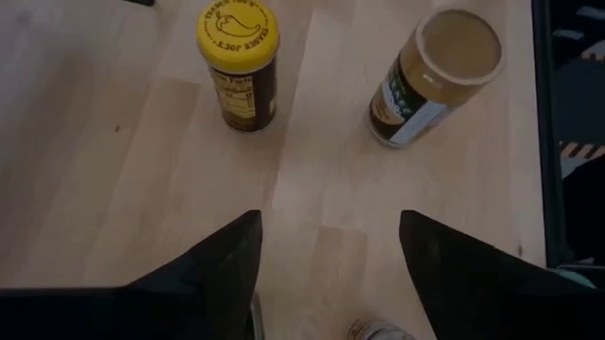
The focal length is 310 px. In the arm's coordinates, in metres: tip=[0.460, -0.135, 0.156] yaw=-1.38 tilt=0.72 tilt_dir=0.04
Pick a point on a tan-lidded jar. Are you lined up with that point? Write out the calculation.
Tan-lidded jar: at (450, 58)
Going straight down, the gripper lands at: (294, 260)
Offset right in the image: about 0.083 m
Offset up in the image: about 0.109 m
Image right, in the arm's axes = (cos(yaw), sin(yaw)) = (cos(-1.38), sin(-1.38)) = (0.190, -0.982)
Image up, in the arm's axes = (-sin(yaw), cos(yaw)) = (0.982, 0.190)
Move = offset right * image right + offset up * image up = 0.083 * (0.190, -0.982) + 0.109 * (0.982, 0.190) = (0.123, -0.061) m
New position = tip + move = (0.460, -0.135) + (0.123, -0.061) = (0.583, -0.196) m
Distance to move = sqrt(0.123^2 + (-0.061)^2) = 0.137 m
Lined up (within 0.02 m)? 0.137 >= 0.02, so no
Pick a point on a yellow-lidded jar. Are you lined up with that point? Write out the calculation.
Yellow-lidded jar: at (238, 32)
Going straight down, the gripper lands at: (294, 260)
Offset right in the image: about -0.045 m
Offset up in the image: about 0.118 m
Image right, in the arm's axes = (cos(yaw), sin(yaw)) = (cos(-1.38), sin(-1.38)) = (0.190, -0.982)
Image up, in the arm's axes = (-sin(yaw), cos(yaw)) = (0.982, 0.190)
Move = offset right * image right + offset up * image up = -0.045 * (0.190, -0.982) + 0.118 * (0.982, 0.190) = (0.107, 0.067) m
New position = tip + move = (0.460, -0.135) + (0.107, 0.067) = (0.567, -0.068) m
Distance to move = sqrt(0.107^2 + 0.067^2) = 0.126 m
Lined up (within 0.02 m)? 0.126 >= 0.02, so no
